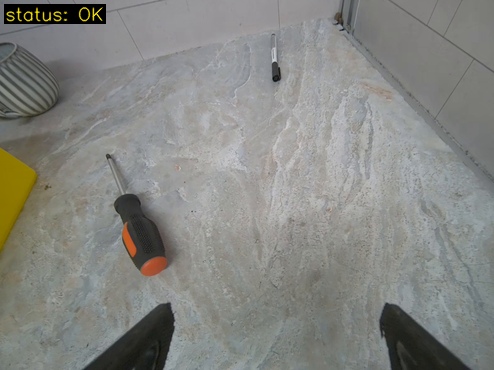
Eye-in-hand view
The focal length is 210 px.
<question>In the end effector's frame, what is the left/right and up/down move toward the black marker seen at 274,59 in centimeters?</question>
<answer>left 0.3 centimetres, up 11.1 centimetres</answer>
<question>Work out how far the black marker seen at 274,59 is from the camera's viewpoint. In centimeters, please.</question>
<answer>around 37.1 centimetres</answer>
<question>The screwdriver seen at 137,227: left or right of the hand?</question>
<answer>left</answer>
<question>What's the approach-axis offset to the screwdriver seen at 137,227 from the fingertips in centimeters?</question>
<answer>around 10.5 centimetres</answer>
